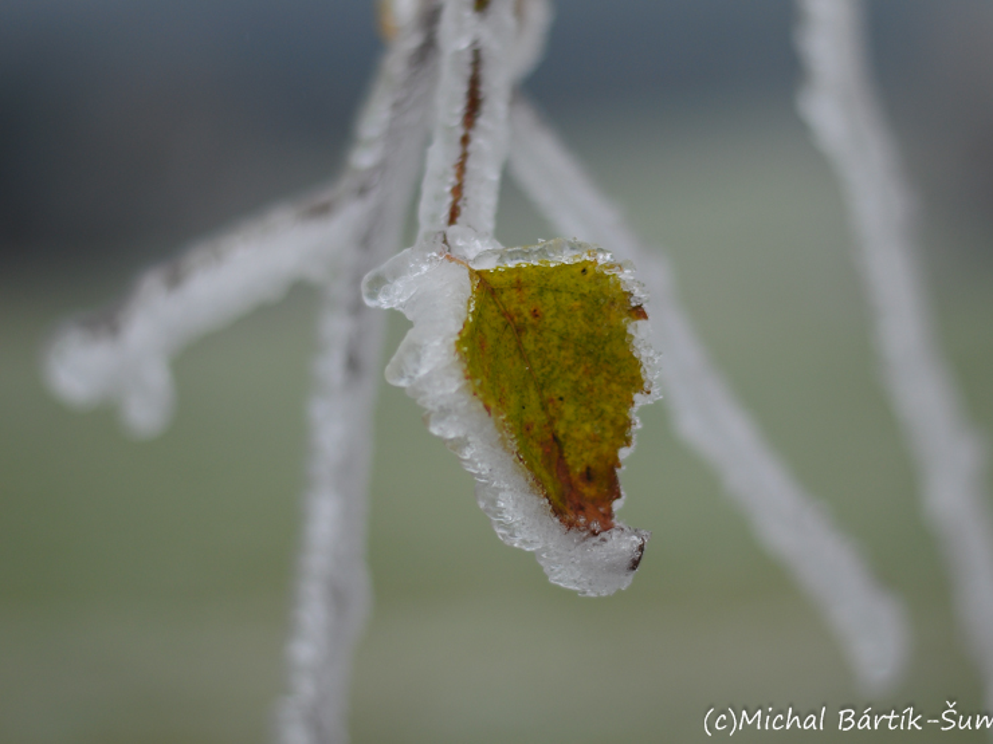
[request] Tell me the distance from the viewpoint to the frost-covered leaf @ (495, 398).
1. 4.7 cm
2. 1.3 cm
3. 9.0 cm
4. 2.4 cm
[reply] 3
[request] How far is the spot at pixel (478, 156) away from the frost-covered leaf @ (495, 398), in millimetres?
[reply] 27 mm
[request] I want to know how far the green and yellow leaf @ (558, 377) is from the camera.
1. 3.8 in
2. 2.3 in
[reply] 1
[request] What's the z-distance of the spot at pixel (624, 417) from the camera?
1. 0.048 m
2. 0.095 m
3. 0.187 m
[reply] 2
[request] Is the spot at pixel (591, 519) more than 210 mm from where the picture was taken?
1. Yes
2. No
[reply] 2
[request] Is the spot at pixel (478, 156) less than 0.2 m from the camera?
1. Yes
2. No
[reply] 1
